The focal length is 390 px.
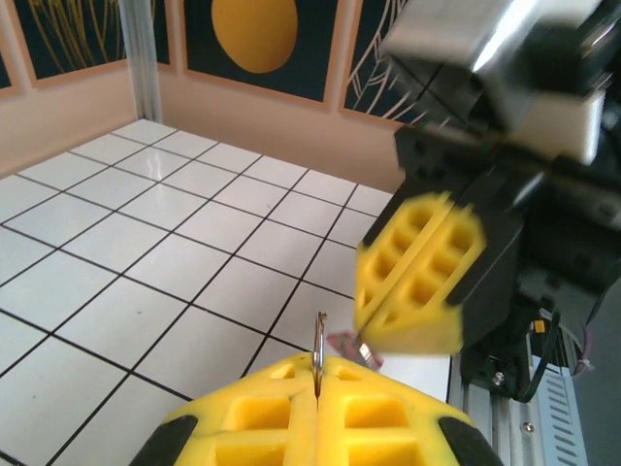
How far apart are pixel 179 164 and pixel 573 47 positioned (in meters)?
0.676

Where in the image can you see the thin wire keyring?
(319, 335)

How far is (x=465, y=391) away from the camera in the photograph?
400mm

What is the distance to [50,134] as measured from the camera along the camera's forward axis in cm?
69.5

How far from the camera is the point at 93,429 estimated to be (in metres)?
0.326

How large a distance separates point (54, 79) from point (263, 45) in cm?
37.6

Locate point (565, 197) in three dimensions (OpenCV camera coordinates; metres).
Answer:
(0.096, -0.014, 0.143)

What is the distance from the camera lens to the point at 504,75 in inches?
4.30

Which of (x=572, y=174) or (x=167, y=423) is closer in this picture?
(x=167, y=423)

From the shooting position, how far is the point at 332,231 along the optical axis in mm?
598

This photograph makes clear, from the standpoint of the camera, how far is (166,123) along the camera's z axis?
89.9 centimetres

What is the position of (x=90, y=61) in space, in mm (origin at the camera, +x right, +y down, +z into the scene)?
(-416, -331, 726)

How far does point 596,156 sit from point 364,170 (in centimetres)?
63.5

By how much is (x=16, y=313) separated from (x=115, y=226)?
6.62 inches

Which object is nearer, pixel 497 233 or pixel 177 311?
pixel 497 233

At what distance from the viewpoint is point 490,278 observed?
0.446ft

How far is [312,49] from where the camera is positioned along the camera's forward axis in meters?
0.698

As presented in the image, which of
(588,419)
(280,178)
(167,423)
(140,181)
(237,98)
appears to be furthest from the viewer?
(237,98)
